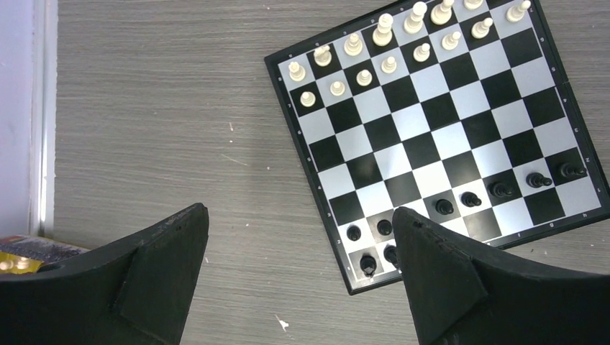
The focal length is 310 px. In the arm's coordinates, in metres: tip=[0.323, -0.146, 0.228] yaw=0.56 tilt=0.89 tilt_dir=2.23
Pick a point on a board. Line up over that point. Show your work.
Board: pixel (462, 122)
Going straight down, the gripper lands at: (322, 192)
Error right in the image ≈ 0.146 m
Error up in the image ≈ 0.073 m
Image right, in the arm's axes = (cos(yaw), sin(yaw)) = (cos(0.56), sin(0.56)) = (0.847, 0.531)
Image up, in the arm's axes = (-sin(yaw), cos(yaw)) = (-0.531, 0.847)
Move = error right · image right + error up · image up = 0.146 · (0.847, 0.531) + 0.073 · (-0.531, 0.847) = (0.085, 0.139) m
Target = tip + move = (0.323, -0.146) + (0.085, 0.139) = (0.408, -0.007) m
Distance to move = √(0.085² + 0.139²) = 0.163 m
Lined up already (within 0.02 m)? 0.163 ≥ 0.02, so no
